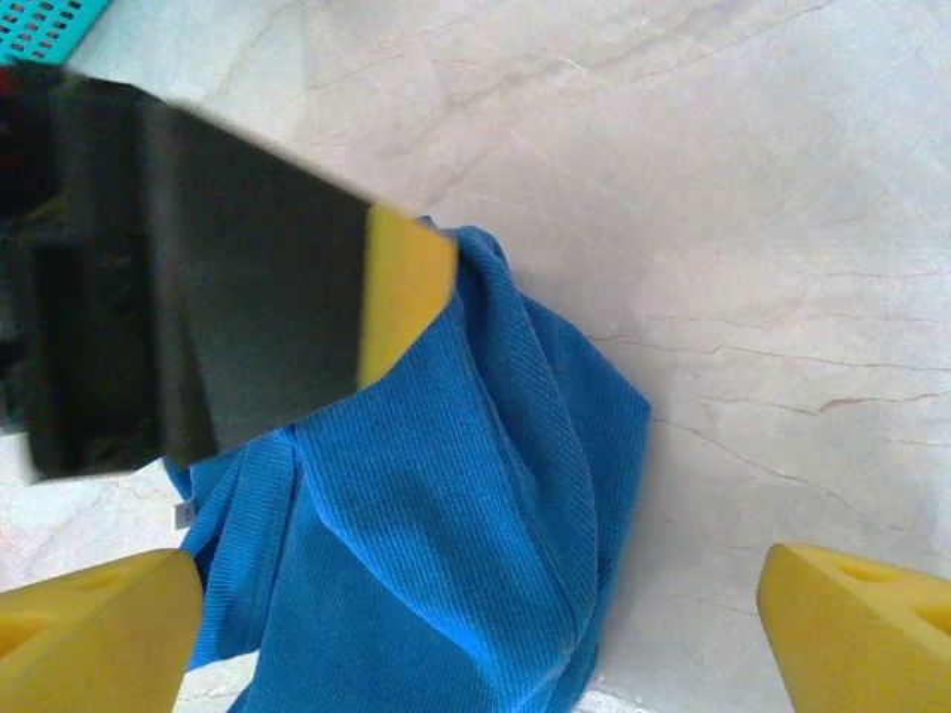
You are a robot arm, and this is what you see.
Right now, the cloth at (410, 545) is six centimetres from the gripper tips.
